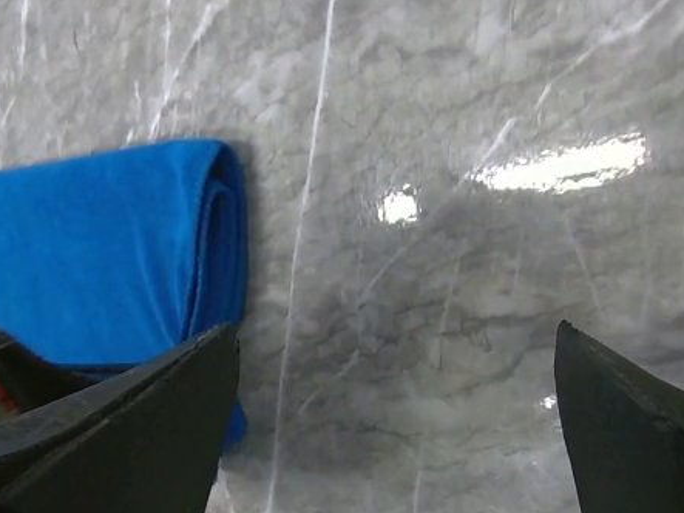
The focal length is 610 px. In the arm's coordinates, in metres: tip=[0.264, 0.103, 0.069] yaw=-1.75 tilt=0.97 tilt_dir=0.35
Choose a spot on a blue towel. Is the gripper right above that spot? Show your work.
Blue towel: at (105, 257)
Where the gripper would land: (509, 310)
Offset right in the picture ≈ -0.225 m
Offset up in the picture ≈ 0.009 m
Picture right, in the arm's axes = (cos(yaw), sin(yaw)) = (cos(-1.75), sin(-1.75)) = (-0.178, -0.984)
Picture up, in the arm's axes = (-sin(yaw), cos(yaw)) = (0.984, -0.178)
Move = offset right × picture right + offset up × picture up = -0.225 × (-0.178, -0.984) + 0.009 × (0.984, -0.178) = (0.049, 0.220) m
Goal = tip + move = (0.264, 0.103) + (0.049, 0.220) = (0.313, 0.323) m
Length of the move = √(0.049² + 0.220²) = 0.225 m
Lined up (within 0.02 m)? 0.225 ≥ 0.02, so no
